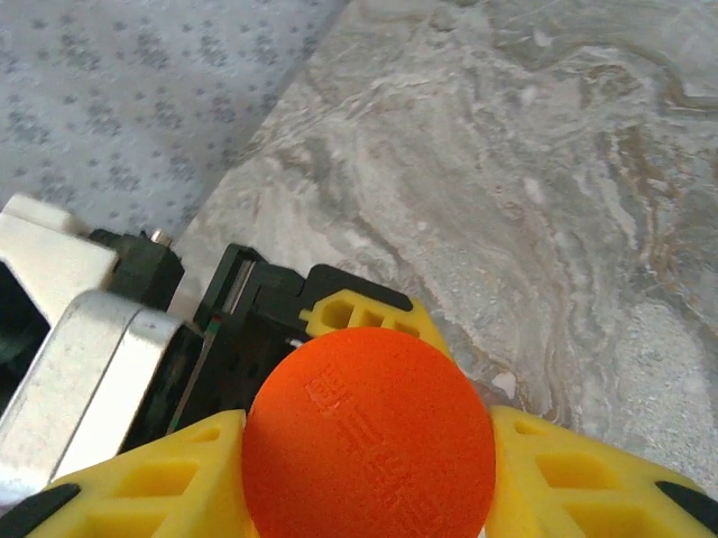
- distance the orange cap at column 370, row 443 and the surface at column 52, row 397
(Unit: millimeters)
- Approximately 64 mm.
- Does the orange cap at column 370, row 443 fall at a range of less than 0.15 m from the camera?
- Yes.
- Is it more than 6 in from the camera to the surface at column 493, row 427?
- No.
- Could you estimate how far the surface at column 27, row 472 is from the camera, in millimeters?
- Approximately 83 mm.
